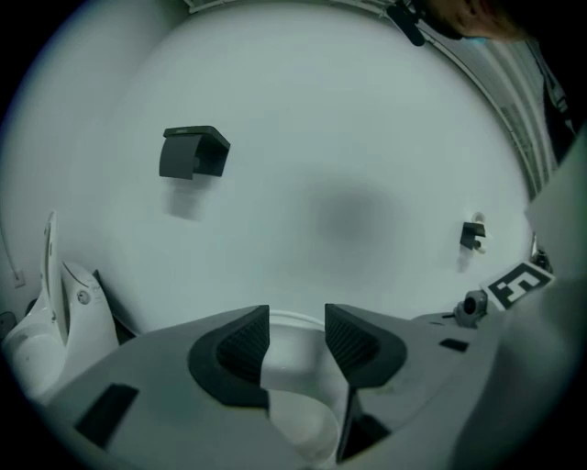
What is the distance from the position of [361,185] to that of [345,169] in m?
0.067

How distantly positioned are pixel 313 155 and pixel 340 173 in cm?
9.2

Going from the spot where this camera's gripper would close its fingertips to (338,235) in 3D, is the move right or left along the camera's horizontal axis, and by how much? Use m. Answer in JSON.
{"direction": "right", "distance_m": 0.112}

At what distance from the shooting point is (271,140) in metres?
0.341

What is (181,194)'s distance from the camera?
0.352 m

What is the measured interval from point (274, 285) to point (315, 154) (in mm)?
396

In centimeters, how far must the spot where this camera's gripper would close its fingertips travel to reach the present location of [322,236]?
28.0

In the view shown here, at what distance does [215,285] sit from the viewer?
0.391 m

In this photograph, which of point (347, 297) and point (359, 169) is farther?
point (347, 297)

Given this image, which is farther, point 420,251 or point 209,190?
point 420,251

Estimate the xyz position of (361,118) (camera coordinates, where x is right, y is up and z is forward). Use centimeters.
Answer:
(20.5, 36.3, 33.3)

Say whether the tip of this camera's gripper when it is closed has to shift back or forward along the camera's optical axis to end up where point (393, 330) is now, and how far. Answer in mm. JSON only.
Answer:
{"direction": "back", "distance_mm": 59}

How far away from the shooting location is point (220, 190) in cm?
35.6

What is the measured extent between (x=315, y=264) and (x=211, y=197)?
0.361 m

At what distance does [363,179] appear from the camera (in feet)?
1.180

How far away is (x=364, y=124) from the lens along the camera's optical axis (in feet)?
1.102

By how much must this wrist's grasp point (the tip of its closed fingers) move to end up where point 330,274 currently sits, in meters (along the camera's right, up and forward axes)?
(0.094, -0.066, 0.284)

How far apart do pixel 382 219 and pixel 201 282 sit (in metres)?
0.605

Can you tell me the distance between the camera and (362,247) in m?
0.386

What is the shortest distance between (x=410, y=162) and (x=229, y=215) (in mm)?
601

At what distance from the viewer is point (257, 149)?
1.126 feet

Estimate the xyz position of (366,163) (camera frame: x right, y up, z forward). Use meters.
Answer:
(0.206, 0.208, 0.354)

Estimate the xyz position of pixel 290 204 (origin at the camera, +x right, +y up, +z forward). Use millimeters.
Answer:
(-16, 82, 366)

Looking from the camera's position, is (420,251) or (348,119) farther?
(420,251)

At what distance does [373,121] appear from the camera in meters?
0.334
